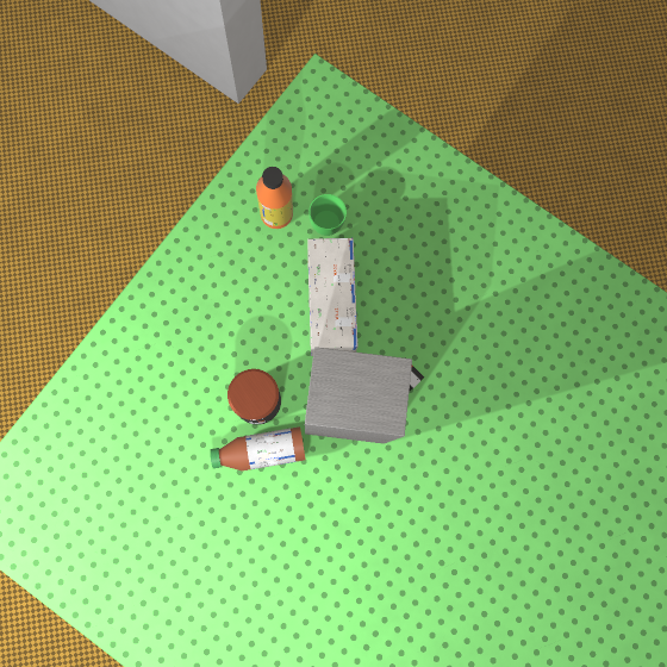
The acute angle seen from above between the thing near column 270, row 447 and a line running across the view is 10 deg.
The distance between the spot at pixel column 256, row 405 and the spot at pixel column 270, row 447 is 83mm.
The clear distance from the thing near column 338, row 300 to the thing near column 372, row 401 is 26mm.
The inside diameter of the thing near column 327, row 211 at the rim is 56mm.
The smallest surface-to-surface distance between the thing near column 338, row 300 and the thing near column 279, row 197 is 60mm.
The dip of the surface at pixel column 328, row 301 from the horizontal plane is 0 deg.
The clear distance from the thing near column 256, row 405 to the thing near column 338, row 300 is 73mm.
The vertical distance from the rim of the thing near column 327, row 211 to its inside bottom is 51mm.
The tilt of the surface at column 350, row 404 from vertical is 90 deg.
